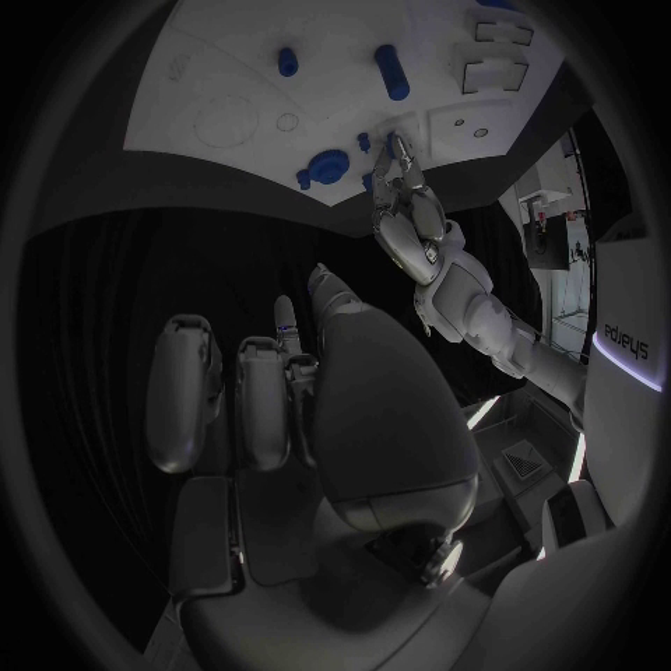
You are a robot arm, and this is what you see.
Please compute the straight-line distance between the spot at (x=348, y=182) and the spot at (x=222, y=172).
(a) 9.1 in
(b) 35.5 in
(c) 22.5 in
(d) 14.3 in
(a) 9.1 in
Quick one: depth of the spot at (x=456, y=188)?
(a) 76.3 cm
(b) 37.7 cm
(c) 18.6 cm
(b) 37.7 cm
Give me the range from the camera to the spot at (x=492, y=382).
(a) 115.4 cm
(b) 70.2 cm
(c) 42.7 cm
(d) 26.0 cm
(a) 115.4 cm
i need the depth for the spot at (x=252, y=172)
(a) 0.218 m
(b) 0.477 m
(a) 0.218 m
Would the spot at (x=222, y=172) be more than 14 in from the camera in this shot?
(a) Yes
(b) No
(b) No
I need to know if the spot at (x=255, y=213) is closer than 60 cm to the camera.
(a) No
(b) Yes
(b) Yes
